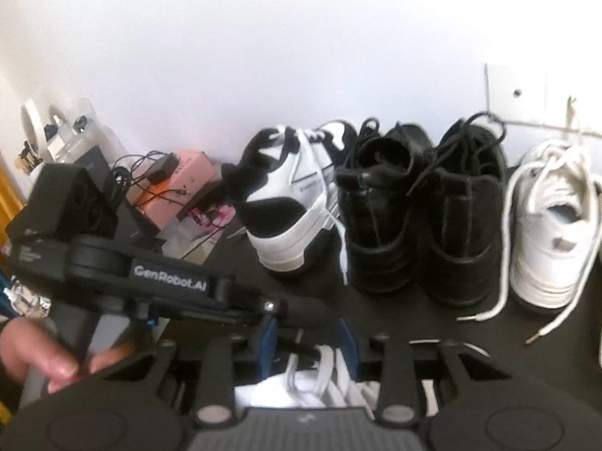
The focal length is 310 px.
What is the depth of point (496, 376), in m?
0.065
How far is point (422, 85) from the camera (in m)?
0.361
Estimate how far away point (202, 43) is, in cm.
42.4
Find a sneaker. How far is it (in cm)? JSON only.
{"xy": [282, 191], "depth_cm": 31.9}
